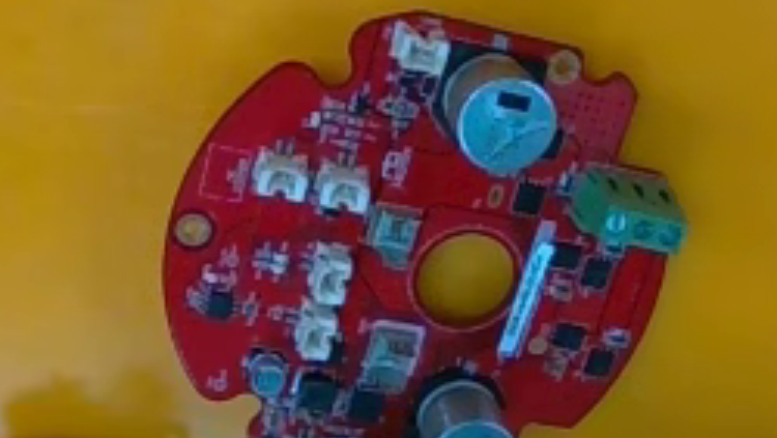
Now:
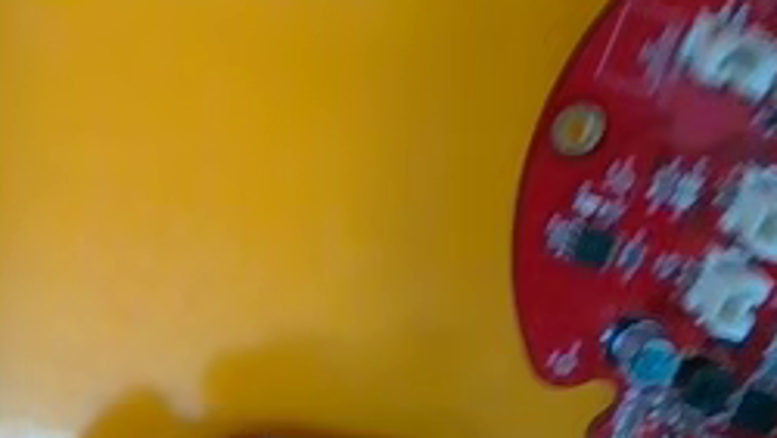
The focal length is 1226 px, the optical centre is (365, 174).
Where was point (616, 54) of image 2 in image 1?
[210, 178]
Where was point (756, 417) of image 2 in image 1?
[365, 410]
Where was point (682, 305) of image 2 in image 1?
[293, 338]
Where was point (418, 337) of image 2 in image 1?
[136, 371]
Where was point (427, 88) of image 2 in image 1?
[113, 201]
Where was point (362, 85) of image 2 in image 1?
[68, 203]
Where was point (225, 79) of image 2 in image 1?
out of view
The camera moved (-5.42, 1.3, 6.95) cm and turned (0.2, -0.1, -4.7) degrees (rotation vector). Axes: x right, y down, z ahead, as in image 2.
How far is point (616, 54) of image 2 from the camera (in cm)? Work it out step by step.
In image 1: (210, 178)
Lens distortion: small
Corrected for the turn = (210, 178) rotated by (-0.2, 0.1, 4.7) degrees = (212, 170)
Shift in x = 212 - 616 = -404 px
Pixels from centre = 212 - 365 = -153 px
Depth = (focal length · move right - pixels from centre · move ahead) / shift = (1226 · (-5.42) - (-153) · 6.95) / (-404) = (-6644.92 - (-1063.35)) / (-404) = -5581.57 / (-404) = 13.8 cm
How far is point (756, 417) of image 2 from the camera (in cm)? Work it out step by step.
In image 1: (365, 410)
Lens distortion: small
Corrected for the turn = (365, 410) rotated by (-0.2, 0.1, 4.7) degrees = (348, 414)
Shift in x = 348 - 756 = -408 px
Pixels from centre = 348 - 365 = -17 px
Depth = (focal length · move right - pixels from centre · move ahead) / shift = (1226 · (-5.42) - (-17) · 6.95) / (-408) = (-6644.92 - (-118.15)) / (-408) = -6526.77 / (-408) = 16.0 cm
